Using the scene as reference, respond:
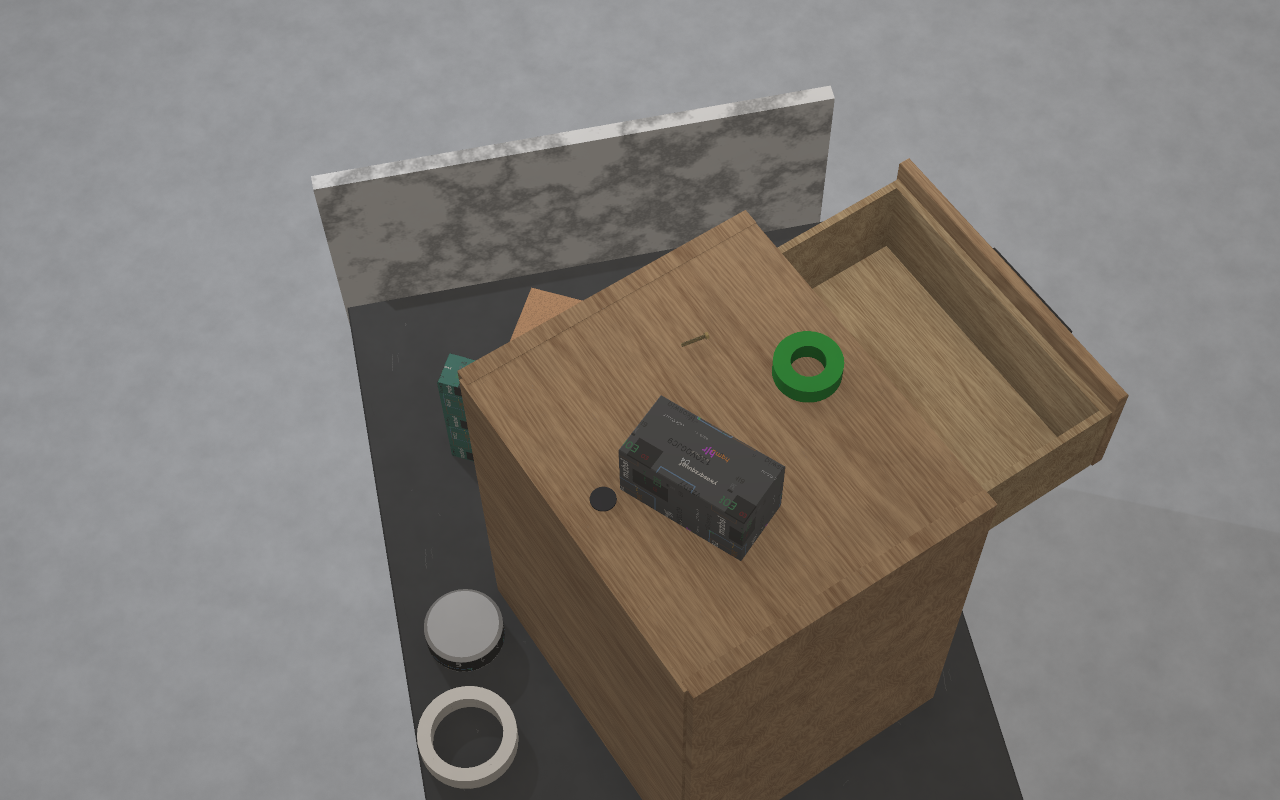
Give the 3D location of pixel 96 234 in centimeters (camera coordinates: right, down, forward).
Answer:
(-92.3, -28.1, 321.2)

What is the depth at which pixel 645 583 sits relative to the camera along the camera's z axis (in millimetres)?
1591

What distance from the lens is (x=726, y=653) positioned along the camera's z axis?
1.557 metres

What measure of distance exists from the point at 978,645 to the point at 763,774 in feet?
3.422

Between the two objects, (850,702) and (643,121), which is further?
(643,121)

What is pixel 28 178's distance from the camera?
327.3 cm

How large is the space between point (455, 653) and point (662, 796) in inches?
11.52

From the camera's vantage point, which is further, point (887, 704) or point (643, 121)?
point (643, 121)

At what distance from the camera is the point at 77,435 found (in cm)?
301.6

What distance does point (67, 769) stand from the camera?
2737 millimetres

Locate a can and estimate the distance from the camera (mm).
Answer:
(464,630), 2022 mm

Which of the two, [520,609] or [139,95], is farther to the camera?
[139,95]

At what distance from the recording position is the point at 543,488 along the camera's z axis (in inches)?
64.44

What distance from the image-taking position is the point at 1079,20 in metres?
3.423

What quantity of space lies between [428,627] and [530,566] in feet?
0.749

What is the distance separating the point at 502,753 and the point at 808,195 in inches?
33.72

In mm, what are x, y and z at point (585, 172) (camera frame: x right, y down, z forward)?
(-66, -275, 2282)

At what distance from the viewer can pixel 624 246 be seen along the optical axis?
243.3 centimetres
